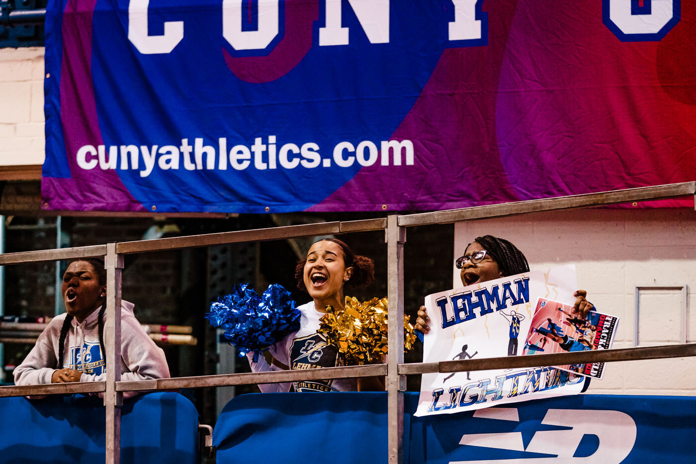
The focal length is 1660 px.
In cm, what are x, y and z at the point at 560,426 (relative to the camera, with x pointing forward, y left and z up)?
(613, -78, -72)

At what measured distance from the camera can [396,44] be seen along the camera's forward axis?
10.0 m

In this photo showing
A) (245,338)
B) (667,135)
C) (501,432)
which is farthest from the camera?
(667,135)

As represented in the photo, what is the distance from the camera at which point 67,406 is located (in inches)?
302

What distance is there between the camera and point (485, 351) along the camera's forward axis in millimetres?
6266

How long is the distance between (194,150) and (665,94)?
2942 millimetres

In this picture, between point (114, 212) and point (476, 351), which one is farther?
point (114, 212)

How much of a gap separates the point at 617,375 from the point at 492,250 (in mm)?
2468

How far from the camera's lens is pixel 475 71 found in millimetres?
9828

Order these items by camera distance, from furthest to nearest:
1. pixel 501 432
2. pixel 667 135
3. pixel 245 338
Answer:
pixel 667 135
pixel 245 338
pixel 501 432

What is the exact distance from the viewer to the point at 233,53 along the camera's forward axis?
10516 millimetres

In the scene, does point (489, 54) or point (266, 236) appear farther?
point (489, 54)

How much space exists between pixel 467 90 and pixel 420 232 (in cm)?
229

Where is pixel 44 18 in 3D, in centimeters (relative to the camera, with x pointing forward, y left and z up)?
(1140, 208, 146)

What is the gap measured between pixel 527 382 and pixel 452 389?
1.14 ft

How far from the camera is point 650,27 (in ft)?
31.3

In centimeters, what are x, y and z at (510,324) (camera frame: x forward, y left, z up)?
(623, -61, -35)

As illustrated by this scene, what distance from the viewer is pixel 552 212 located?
9.80m

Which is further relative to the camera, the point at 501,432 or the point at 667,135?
the point at 667,135

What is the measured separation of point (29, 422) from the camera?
7766mm

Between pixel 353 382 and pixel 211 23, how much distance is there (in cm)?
375

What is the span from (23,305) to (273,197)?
17.4 feet

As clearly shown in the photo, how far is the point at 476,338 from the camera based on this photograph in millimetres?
6324
